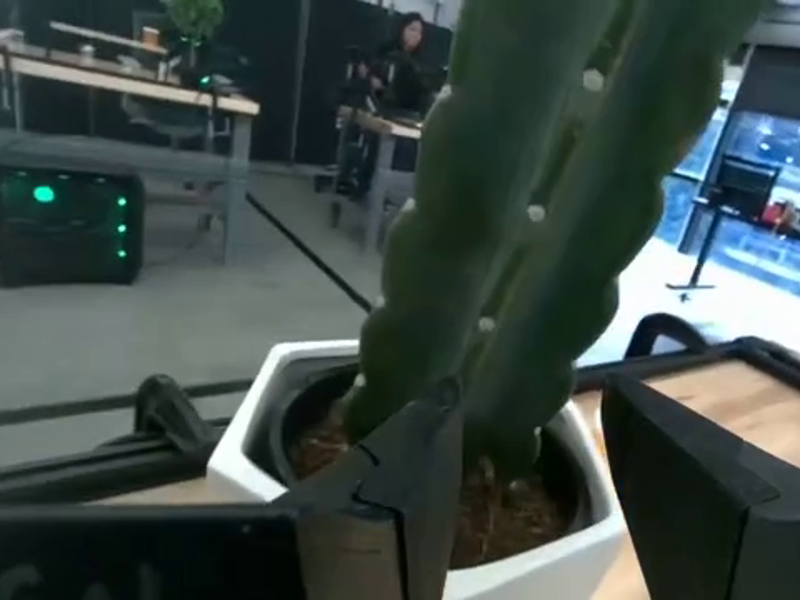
> How far does the cactus @ <579, 99> sit to either side of the jaws in inches?
right: 0.4 inches
> What is the projected distance from the fingertips to the cactus @ <579, 99> along the approach direction in inches?
approximately 1.1 inches
> From the hand camera, give the cactus @ <579, 99>'s vertical offset from the gripper centerline. Answer in inches.
up: 2.3 inches
